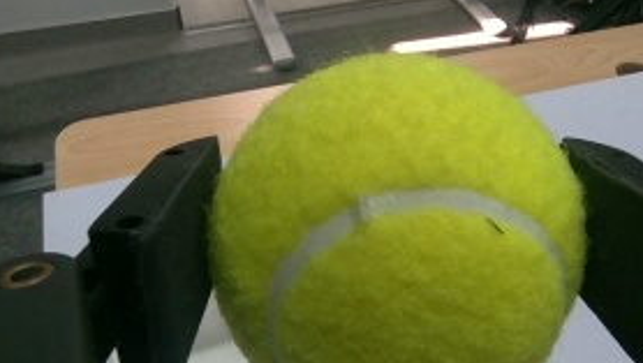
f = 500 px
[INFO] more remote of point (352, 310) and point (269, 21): Point (269, 21)
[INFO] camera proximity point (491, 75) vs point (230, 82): Point (491, 75)
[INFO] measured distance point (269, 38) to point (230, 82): 0.2 metres
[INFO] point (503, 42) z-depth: 1.7 metres
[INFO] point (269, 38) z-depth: 1.6 metres
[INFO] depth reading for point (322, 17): 1.8 metres
